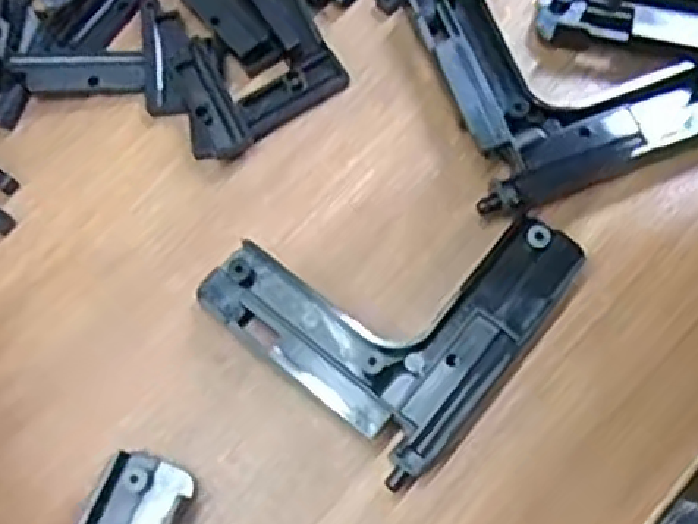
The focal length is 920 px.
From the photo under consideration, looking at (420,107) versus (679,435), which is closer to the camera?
(679,435)

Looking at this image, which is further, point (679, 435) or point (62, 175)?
point (62, 175)

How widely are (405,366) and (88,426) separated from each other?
8.3 centimetres

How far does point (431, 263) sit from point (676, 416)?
0.074m

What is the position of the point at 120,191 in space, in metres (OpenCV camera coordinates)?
(-0.063, -0.019, 0.257)

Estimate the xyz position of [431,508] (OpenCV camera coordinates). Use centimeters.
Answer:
(2.1, 6.1, 22.7)

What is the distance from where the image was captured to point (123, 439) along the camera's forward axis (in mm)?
236

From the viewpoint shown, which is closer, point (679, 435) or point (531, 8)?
point (679, 435)

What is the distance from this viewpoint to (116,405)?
23.9 cm

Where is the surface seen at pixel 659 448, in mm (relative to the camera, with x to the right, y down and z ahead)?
(78, 47, 229)

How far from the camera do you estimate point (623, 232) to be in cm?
24.3

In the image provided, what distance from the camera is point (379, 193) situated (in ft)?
0.833

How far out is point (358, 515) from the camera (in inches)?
8.97

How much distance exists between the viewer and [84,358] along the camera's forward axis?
0.243 meters

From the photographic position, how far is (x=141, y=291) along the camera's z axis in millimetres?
247

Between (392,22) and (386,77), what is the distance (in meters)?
0.018

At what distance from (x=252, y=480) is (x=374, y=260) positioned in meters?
0.066

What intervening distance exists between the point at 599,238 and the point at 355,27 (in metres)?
0.094

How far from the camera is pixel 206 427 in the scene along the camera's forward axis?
0.774 feet

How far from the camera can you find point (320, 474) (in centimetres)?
23.1

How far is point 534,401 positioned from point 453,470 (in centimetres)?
2.7
